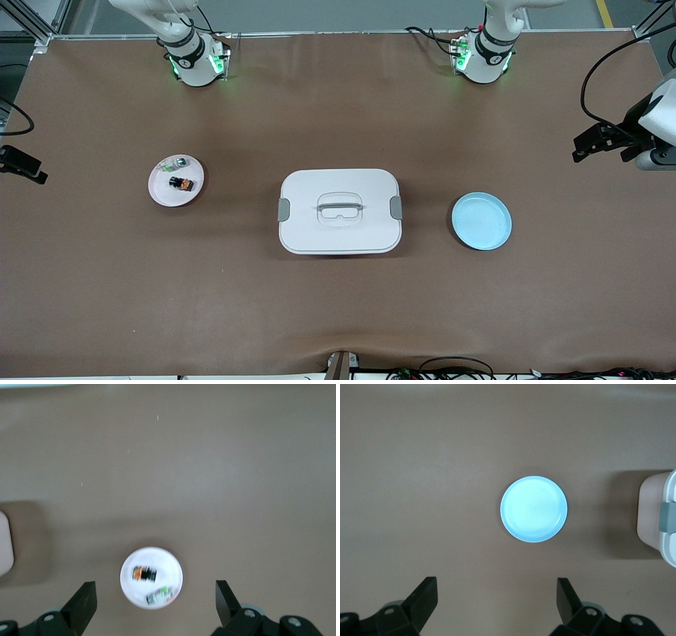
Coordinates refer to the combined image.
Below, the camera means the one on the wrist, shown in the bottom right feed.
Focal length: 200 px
The physical width of the light blue plate at column 533, row 509 comes out to 18.7 centimetres.
